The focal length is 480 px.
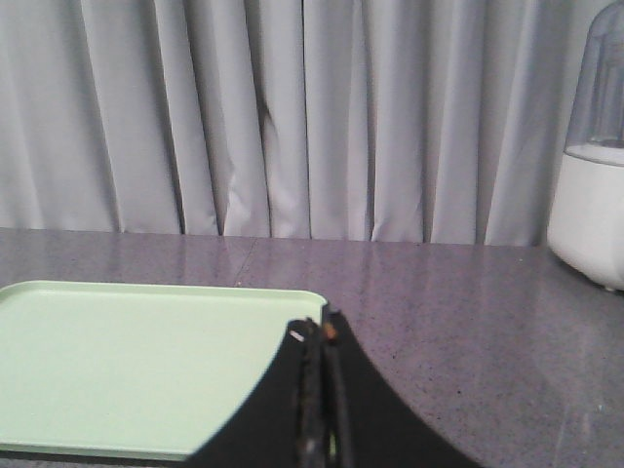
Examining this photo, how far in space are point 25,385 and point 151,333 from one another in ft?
0.381

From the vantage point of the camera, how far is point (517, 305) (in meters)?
0.569

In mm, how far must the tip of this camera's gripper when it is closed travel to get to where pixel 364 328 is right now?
407

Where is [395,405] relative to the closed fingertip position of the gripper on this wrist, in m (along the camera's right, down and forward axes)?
(0.011, -0.003, -0.040)

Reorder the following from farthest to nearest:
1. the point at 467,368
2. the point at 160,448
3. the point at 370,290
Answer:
the point at 370,290 → the point at 467,368 → the point at 160,448

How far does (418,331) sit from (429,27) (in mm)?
437

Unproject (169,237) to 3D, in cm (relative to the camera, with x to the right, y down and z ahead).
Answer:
(-23.2, 2.4, 79.9)

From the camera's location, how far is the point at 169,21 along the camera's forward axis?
28.45 inches

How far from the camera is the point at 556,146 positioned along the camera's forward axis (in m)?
0.729

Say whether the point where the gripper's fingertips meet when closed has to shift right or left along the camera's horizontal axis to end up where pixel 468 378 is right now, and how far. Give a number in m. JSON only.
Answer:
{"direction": "right", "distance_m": 0.138}

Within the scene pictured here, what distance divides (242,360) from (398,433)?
395 millimetres

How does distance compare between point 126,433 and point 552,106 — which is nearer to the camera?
point 126,433

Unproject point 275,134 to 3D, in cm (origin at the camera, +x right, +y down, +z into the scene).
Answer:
(-5.4, -14.4, 78.2)

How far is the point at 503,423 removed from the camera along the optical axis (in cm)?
37.1

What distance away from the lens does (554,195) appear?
750 millimetres

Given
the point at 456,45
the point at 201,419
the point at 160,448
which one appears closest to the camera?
the point at 160,448

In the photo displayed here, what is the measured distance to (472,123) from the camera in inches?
28.11

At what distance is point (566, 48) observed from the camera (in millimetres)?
688

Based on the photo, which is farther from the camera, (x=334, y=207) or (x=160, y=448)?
(x=334, y=207)

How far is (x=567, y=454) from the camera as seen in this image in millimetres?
341

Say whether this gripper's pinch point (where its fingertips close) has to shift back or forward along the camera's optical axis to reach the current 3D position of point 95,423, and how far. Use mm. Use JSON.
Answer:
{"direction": "forward", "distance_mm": 243}

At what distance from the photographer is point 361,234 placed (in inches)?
31.16

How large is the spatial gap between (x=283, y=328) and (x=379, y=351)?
10.4 centimetres

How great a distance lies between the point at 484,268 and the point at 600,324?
0.580ft

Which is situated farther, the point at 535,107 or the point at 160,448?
the point at 535,107

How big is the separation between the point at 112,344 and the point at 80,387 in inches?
2.63

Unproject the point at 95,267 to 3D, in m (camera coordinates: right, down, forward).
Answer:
(-0.294, 0.062, 0.664)
